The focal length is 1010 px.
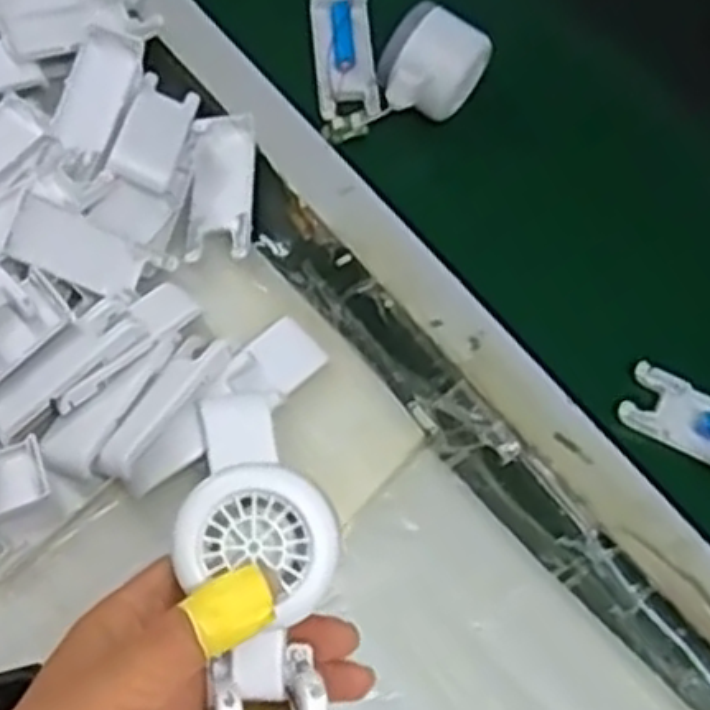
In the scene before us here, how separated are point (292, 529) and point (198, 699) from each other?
0.077m

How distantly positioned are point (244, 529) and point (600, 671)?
31.0 centimetres

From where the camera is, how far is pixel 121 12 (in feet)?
2.214

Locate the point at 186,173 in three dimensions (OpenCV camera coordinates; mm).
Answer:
(-106, -111, 635)

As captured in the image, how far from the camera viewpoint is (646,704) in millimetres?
566

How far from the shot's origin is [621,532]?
60.8 cm

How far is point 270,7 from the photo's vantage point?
5.964 ft

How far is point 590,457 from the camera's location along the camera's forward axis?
624 mm

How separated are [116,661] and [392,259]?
0.404 metres

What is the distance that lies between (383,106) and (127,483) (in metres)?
0.303

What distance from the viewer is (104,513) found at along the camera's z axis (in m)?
0.554

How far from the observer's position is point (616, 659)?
1.886 ft

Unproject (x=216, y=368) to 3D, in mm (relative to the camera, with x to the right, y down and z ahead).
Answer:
(-79, 8, 568)

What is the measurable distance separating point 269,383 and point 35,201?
0.168 metres

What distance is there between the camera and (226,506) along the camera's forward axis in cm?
33.8

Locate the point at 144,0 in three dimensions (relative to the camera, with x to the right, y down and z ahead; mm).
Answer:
(-142, -234, 688)

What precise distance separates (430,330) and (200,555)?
335 millimetres

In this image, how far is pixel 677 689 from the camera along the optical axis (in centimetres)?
57.5
